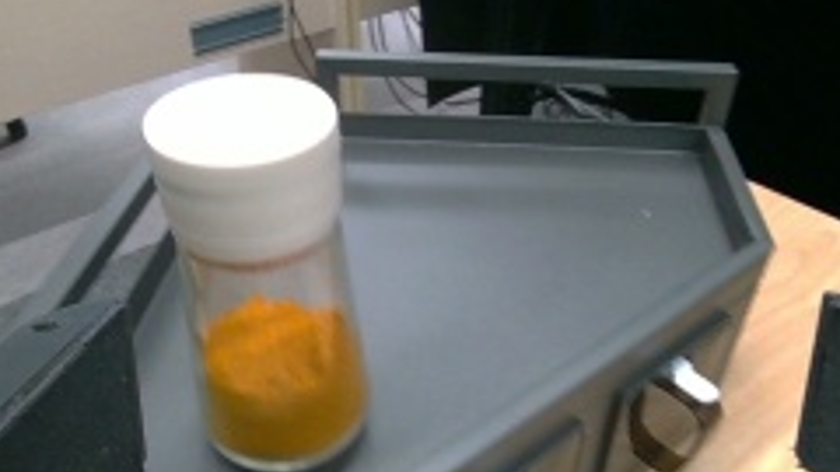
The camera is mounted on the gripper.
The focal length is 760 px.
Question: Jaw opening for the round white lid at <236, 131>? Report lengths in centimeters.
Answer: 5.1

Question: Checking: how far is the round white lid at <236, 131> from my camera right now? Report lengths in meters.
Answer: 0.218

